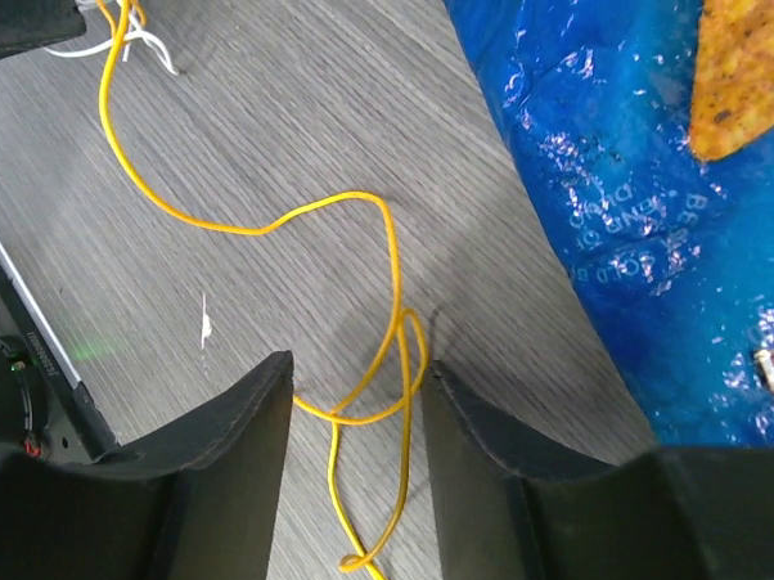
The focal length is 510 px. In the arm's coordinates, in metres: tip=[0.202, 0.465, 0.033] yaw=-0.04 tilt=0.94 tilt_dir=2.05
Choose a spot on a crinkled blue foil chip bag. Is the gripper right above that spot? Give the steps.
Crinkled blue foil chip bag: pixel (661, 237)
Spot straight below the gripper: (380, 361)
Offset right in the picture ~ 0.078 m
Offset up in the picture ~ 0.037 m
Picture right, in the arm's axes = (cos(yaw), sin(yaw)) = (cos(-0.04), sin(-0.04)) = (0.999, -0.040)
Picture up, in the arm's axes = (-sin(yaw), cos(yaw)) = (0.040, 0.999)
Move = offset right * picture right + offset up * picture up = 0.078 * (0.999, -0.040) + 0.037 * (0.040, 0.999) = (0.079, 0.034) m
Target = tip + move = (0.202, 0.465) + (0.079, 0.034) = (0.281, 0.499) m
Distance to move = sqrt(0.079**2 + 0.034**2) = 0.086 m
Lined up (within 0.02 m)? 0.086 >= 0.02, so no
